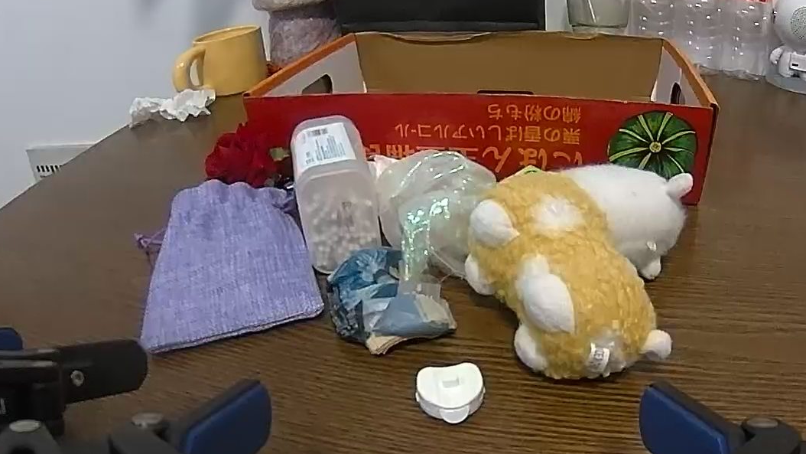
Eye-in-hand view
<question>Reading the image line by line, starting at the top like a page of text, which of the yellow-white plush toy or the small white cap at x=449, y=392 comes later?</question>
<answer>The small white cap</answer>
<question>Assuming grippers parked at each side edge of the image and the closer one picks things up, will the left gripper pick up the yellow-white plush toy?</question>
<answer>No</answer>
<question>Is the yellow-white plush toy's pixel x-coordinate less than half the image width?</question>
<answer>No</answer>
